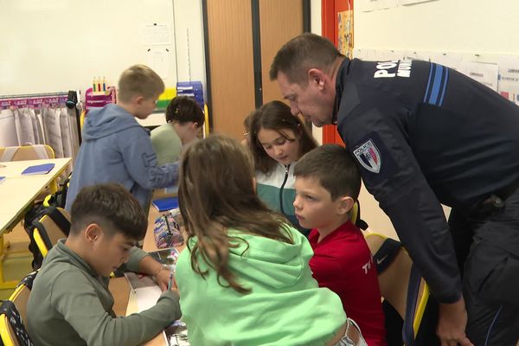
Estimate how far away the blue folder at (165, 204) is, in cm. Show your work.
Opposite edges: (152, 204), (178, 200)
Real size ≈ 12.9 cm
Apparent size = √((178 − 152)² + (204 − 200)²) = 26 px
Focal length ≈ 530 px
Depth = focal length × real size / apparent size = 530 × 12.9 / 26 = 263.0 cm
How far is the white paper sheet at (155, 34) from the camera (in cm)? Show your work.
Opposite edges: (142, 33), (172, 33)
Real size ≈ 32.1 cm
Apparent size = 172 − 142 = 30 px
Depth = focal length × real size / apparent size = 530 × 32.1 / 30 = 567.1 cm
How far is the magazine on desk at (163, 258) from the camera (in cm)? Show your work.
Opposite edges: (148, 253), (179, 253)
Real size ≈ 11.6 cm
Apparent size = 179 − 148 = 31 px
Depth = focal length × real size / apparent size = 530 × 11.6 / 31 = 198.3 cm
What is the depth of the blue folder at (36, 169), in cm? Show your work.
Opposite edges: (21, 172), (54, 167)
Real size ≈ 23.7 cm
Apparent size = √((54 − 21)² + (172 − 167)²) = 33 px
Depth = focal length × real size / apparent size = 530 × 23.7 / 33 = 380.6 cm
